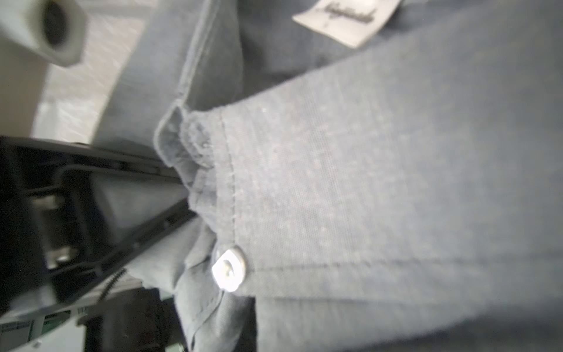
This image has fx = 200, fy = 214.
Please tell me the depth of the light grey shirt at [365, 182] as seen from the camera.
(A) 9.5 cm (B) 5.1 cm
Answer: B
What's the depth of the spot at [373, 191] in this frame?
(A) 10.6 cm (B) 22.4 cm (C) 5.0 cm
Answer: C
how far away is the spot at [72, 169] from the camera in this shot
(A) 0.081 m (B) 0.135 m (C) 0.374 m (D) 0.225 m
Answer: A
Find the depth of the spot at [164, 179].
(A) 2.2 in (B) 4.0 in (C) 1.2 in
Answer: B
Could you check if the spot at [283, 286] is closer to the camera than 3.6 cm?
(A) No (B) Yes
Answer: A
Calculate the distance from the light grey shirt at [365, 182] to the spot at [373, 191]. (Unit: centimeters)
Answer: 0.3 cm.
